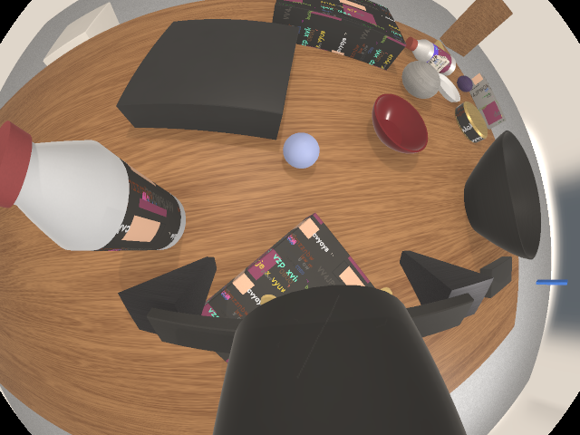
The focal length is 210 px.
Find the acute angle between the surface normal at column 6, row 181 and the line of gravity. Approx. 90°.
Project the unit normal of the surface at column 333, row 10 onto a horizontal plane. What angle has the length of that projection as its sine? Approx. 0°.
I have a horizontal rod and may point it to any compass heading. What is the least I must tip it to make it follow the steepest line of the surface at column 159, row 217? Approx. 90°.
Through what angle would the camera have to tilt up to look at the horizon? Approx. 78°.
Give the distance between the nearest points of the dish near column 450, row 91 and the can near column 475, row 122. Approx. 0.8 centimeters.
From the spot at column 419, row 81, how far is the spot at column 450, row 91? Approx. 19.2 centimeters.
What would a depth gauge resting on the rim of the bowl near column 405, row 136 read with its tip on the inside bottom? Approx. 3.2 centimeters.
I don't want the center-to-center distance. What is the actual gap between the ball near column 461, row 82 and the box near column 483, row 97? Approx. 3.6 centimeters.
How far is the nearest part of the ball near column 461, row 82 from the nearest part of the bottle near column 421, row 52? Approx. 4.3 centimeters.
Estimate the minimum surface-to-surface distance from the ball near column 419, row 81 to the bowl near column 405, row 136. Approx. 6.0 centimeters.
